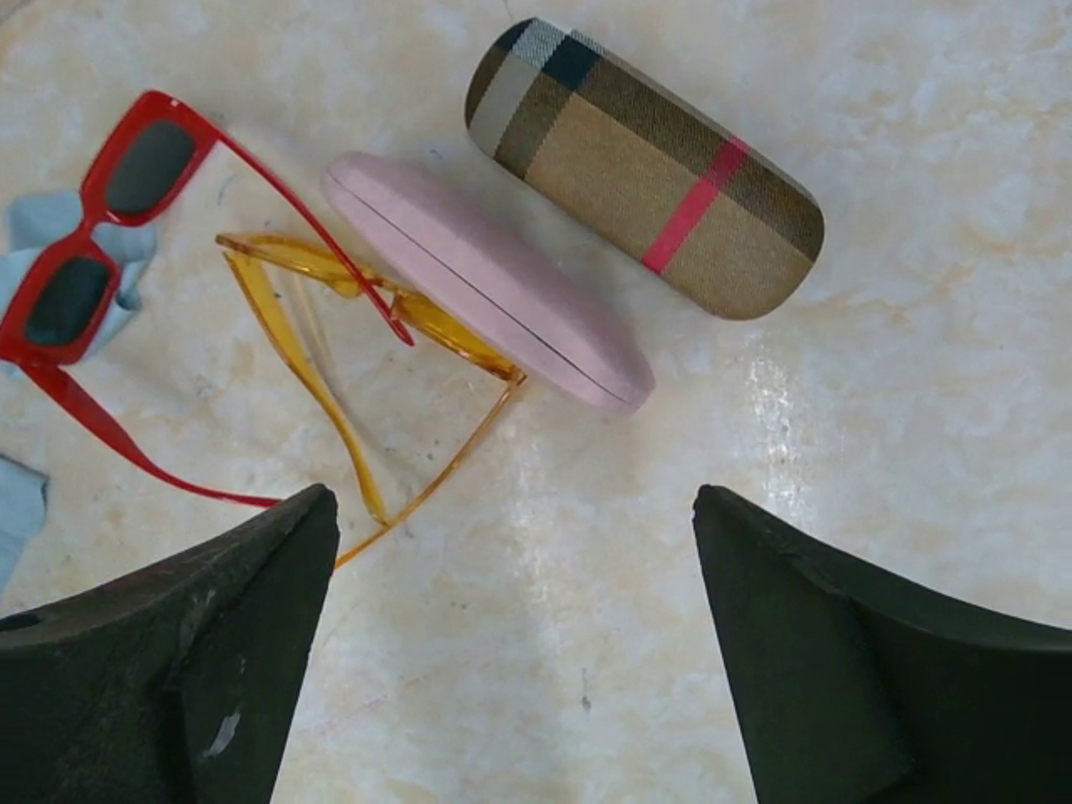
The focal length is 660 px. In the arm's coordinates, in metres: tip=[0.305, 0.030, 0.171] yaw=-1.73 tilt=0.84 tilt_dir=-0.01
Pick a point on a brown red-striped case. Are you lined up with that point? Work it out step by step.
Brown red-striped case: at (578, 124)
Where the gripper would land if lowered vertically: (577, 436)
Error right in the image: about 0.003 m
Error up in the image: about 0.127 m
Image right, in the arm's axes = (cos(yaw), sin(yaw)) = (cos(-1.73), sin(-1.73)) = (-0.159, -0.987)
Image up, in the arm's axes = (-sin(yaw), cos(yaw)) = (0.987, -0.159)
Move = error right * image right + error up * image up = 0.003 * (-0.159, -0.987) + 0.127 * (0.987, -0.159) = (0.125, -0.023) m
New position = tip + move = (0.305, 0.030) + (0.125, -0.023) = (0.430, 0.007) m
Length of the move = sqrt(0.125^2 + (-0.023)^2) = 0.127 m
Lined up (within 0.02 m)? 0.127 >= 0.02, so no
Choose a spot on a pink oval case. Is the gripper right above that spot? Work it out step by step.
Pink oval case: at (459, 258)
Where the gripper would land if lowered vertically: (577, 436)
Error right in the image: about -0.039 m
Error up in the image: about 0.072 m
Image right, in the arm's axes = (cos(yaw), sin(yaw)) = (cos(-1.73), sin(-1.73)) = (-0.159, -0.987)
Image up, in the arm's axes = (-sin(yaw), cos(yaw)) = (0.987, -0.159)
Move = error right * image right + error up * image up = -0.039 * (-0.159, -0.987) + 0.072 * (0.987, -0.159) = (0.077, 0.027) m
New position = tip + move = (0.305, 0.030) + (0.077, 0.027) = (0.382, 0.057) m
Length of the move = sqrt(0.077^2 + 0.027^2) = 0.082 m
Lined up (within 0.02 m)? 0.082 >= 0.02, so no
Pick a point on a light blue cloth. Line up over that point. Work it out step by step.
Light blue cloth: at (42, 218)
Where the gripper would land if lowered vertically: (577, 436)
Error right in the image: about -0.271 m
Error up in the image: about 0.106 m
Image right, in the arm's axes = (cos(yaw), sin(yaw)) = (cos(-1.73), sin(-1.73)) = (-0.159, -0.987)
Image up, in the arm's axes = (-sin(yaw), cos(yaw)) = (0.987, -0.159)
Move = error right * image right + error up * image up = -0.271 * (-0.159, -0.987) + 0.106 * (0.987, -0.159) = (0.148, 0.251) m
New position = tip + move = (0.305, 0.030) + (0.148, 0.251) = (0.453, 0.281) m
Length of the move = sqrt(0.148^2 + 0.251^2) = 0.291 m
Lined up before the move (within 0.02 m)? 0.291 >= 0.02, so no
